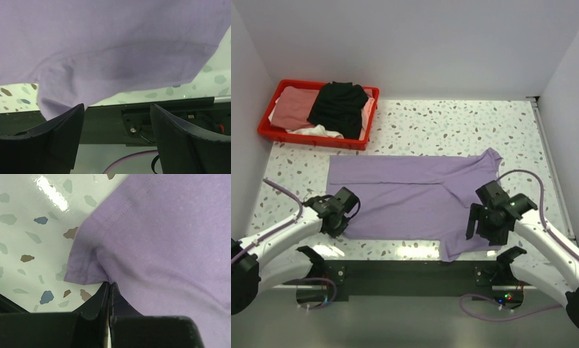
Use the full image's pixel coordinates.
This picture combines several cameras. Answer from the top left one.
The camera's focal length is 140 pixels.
**how far left or right do the fingers have to go to be in line with the purple cloth located at (108, 50)
Tell me briefly.**
Just about 10 millimetres left.

**What depth would a depth sensor at the camera report for the purple cloth located at (108, 50)? Tell me briefly.**
About 160 millimetres.

